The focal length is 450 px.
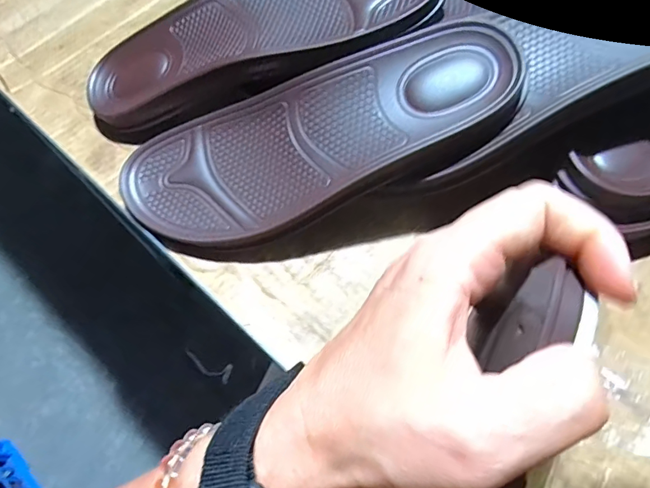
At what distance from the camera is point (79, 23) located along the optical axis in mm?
420

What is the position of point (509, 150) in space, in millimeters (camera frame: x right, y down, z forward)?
(115, -58, 280)

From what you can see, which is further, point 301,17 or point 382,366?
point 301,17

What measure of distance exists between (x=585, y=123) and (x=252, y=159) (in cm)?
21.6

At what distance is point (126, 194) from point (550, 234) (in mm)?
283

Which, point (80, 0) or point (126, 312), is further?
point (126, 312)

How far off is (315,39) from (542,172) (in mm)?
180

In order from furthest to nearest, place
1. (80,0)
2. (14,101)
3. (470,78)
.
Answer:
(80,0) → (14,101) → (470,78)

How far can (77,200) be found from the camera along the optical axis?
1213 mm

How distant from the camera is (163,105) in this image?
33.7 cm

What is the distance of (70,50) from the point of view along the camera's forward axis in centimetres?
40.9

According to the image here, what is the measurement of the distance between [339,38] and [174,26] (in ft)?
0.452

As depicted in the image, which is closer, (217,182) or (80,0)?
(217,182)

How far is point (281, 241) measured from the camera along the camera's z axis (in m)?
0.304

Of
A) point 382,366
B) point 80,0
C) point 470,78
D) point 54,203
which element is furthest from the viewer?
point 54,203

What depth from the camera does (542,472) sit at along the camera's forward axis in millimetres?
140

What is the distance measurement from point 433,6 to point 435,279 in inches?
9.15

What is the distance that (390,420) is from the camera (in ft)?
0.411

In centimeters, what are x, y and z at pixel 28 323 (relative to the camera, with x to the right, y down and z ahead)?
(-75.5, 20.2, 114.5)

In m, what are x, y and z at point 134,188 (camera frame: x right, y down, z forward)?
(-0.138, -0.040, 0.326)

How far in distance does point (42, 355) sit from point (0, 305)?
19.4cm

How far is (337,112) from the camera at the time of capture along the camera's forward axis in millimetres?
300

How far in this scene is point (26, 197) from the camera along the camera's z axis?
4.033 feet
